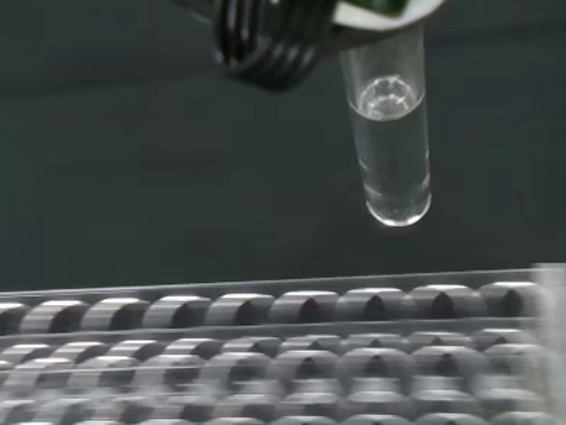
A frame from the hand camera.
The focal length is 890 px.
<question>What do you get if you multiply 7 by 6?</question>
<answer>Seven times six is 42.</answer>
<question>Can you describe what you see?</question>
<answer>A clear tube partly filled with colourless liquid hangs from a gripper above a transparent rack with rows of round holes, against a dark background.</answer>
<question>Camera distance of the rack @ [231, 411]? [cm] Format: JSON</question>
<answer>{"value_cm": 38.2}</answer>
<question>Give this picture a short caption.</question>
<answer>Clear tube held above a rack</answer>
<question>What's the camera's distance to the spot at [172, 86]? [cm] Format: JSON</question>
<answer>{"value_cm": 50.5}</answer>
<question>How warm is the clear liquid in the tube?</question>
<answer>I can't tell the liquid's temperature from a photo.</answer>
